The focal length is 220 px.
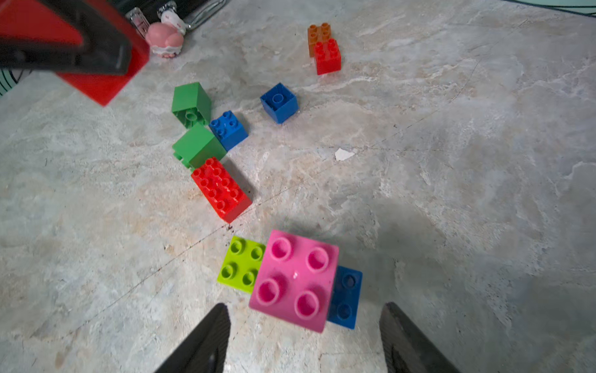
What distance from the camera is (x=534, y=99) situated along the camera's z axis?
0.250 m

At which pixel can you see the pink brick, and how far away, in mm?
[296, 277], 106 mm

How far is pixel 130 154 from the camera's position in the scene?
0.932 feet

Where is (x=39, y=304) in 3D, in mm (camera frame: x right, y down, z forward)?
(-253, 108, 220)

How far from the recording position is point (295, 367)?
6.93 inches

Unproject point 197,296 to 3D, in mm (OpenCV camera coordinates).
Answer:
(-92, 94, 205)

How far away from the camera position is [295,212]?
0.747ft

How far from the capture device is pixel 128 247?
233 millimetres

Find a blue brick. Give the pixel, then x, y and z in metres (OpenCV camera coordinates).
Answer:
(345, 298), at (0.032, 0.071, 0.150)

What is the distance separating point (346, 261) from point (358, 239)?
2.3 cm

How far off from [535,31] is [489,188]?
0.244m

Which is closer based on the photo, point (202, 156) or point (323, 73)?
point (202, 156)

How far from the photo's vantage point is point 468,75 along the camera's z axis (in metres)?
0.275

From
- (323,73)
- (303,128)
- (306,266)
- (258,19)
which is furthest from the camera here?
(258,19)

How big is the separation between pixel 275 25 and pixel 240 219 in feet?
0.978

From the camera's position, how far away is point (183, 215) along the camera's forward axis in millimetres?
241

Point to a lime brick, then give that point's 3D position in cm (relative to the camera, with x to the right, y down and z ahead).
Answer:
(241, 263), at (-4.1, 5.2, 16.1)

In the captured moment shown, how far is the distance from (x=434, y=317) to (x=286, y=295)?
0.480 feet

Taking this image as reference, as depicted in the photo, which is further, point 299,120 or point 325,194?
point 299,120

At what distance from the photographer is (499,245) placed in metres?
0.194
